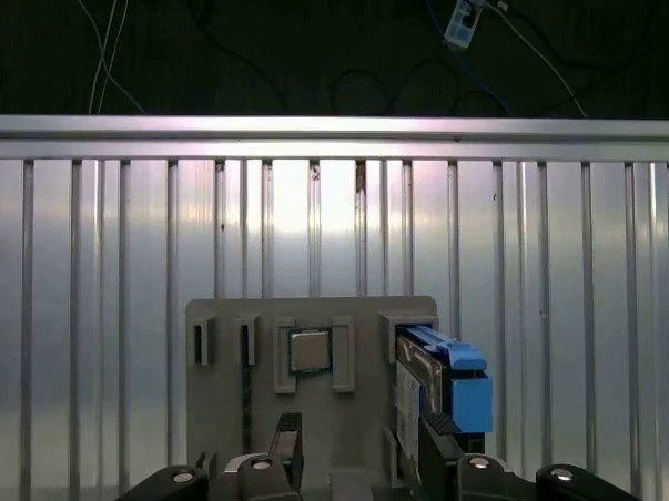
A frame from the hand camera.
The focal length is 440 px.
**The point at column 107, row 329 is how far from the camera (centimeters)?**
36.3 centimeters

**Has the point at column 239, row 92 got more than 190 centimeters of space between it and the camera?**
no

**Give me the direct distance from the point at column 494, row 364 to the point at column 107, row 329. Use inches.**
12.9 inches

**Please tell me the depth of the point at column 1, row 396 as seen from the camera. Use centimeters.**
35.7 centimeters

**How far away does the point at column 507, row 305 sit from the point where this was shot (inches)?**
14.9 inches

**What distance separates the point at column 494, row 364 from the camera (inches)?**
14.7 inches

